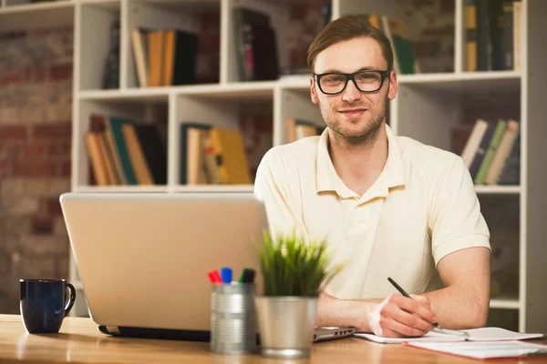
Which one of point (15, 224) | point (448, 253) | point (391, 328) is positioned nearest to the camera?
point (391, 328)

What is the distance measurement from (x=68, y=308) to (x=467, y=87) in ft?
6.61

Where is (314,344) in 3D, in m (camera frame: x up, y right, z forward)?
(-0.30, 0.08, 1.63)

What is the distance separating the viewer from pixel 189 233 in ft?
5.15

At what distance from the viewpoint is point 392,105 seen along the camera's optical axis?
3.35 m

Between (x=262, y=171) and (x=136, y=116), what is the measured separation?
182cm

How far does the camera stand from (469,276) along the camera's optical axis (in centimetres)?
216

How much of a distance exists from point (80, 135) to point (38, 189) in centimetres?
69

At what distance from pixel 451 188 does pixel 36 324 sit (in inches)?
43.6

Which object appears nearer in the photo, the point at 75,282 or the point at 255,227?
the point at 255,227

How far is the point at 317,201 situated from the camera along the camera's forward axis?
7.77 feet

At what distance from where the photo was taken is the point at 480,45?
10.7ft

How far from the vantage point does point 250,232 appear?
1.53 meters

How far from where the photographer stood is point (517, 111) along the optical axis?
3559mm

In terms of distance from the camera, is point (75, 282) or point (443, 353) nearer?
point (443, 353)

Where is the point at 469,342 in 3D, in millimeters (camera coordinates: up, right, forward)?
(-296, 362, 1656)

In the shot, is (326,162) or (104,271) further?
(326,162)

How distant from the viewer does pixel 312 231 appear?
7.73ft

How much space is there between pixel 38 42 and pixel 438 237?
9.36 feet

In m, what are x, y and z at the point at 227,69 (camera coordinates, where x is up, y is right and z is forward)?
(0.45, -0.19, 3.62)

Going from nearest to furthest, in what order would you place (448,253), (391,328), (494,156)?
1. (391,328)
2. (448,253)
3. (494,156)

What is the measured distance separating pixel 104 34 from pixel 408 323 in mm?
2644

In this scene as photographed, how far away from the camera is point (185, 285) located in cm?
162
